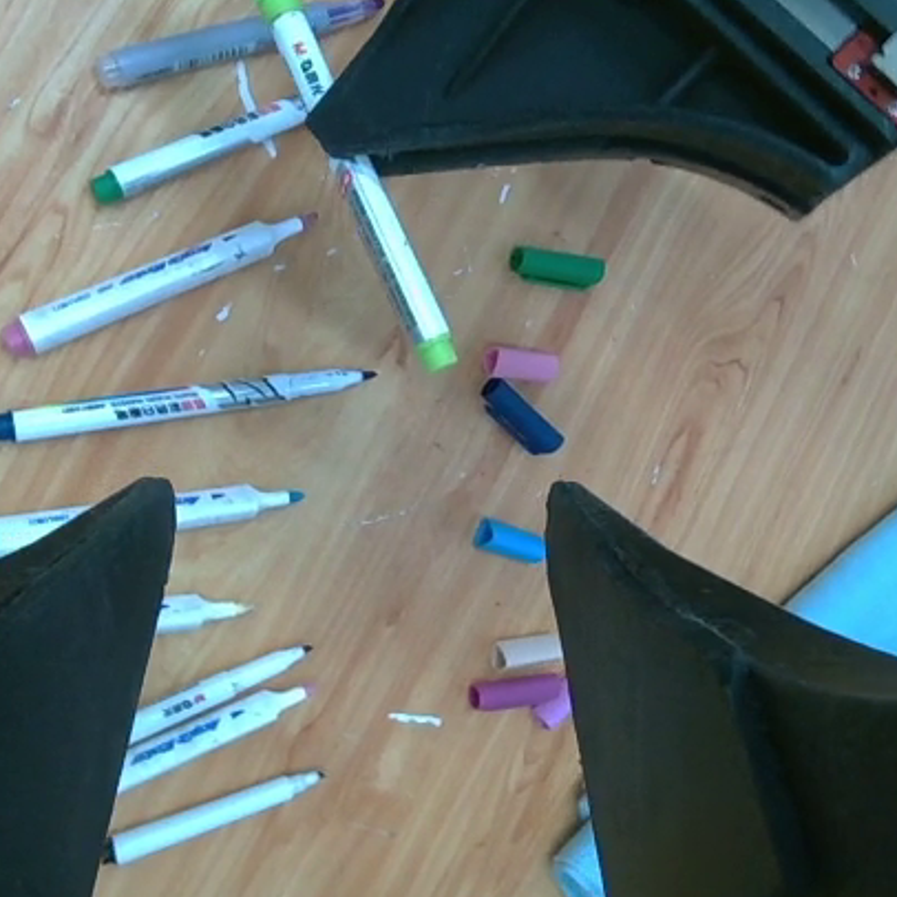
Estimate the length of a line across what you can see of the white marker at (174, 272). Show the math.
Real size ≈ 11.3 cm
Endpoints: (5, 344), (315, 213)
Apparent size = √((315 − 5)² + (344 − 213)²) = 337 px
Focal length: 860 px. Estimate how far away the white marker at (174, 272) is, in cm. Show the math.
Distance from the camera = focal length × real size ÷ apparent size = 860 × 11.3 ÷ 337 = 28.8 cm
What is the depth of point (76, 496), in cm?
28.9
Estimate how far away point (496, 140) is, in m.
0.20
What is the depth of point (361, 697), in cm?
34.7
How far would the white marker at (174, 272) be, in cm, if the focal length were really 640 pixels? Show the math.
Distance from the camera = focal length × real size ÷ apparent size = 640 × 11.3 ÷ 337 = 21.5 cm
